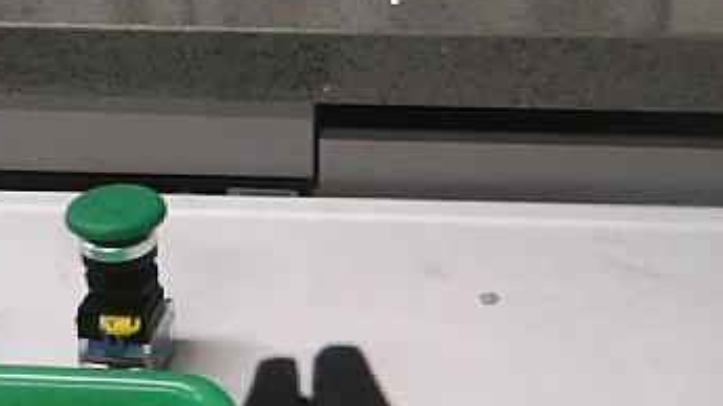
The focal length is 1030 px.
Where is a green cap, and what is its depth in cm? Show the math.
Location: (122, 213)
Edge pixels: (65, 219), (165, 208)
Size in the image = √((165 - 65)² + (219 - 208)²) = 101 px
Real size ≈ 3.7 cm
Depth = focal length · real size / size in the image = 1030 · 3.7 / 101 = 37.7 cm
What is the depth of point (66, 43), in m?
0.523
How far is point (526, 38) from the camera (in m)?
0.503
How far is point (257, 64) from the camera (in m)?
0.520
